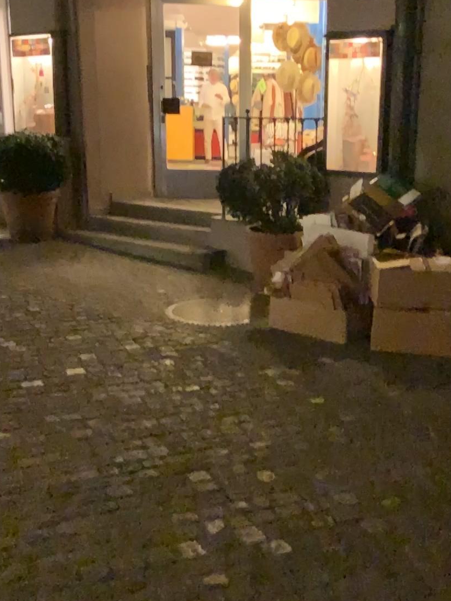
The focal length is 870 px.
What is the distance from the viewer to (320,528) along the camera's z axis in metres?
3.01

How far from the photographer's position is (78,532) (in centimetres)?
294

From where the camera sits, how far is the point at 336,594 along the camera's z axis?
2.58 meters

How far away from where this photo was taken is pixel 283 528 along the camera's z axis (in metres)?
3.00

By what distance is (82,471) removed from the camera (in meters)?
3.42

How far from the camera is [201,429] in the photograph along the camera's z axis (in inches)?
153

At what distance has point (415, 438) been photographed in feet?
12.7

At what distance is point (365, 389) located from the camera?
14.9 ft
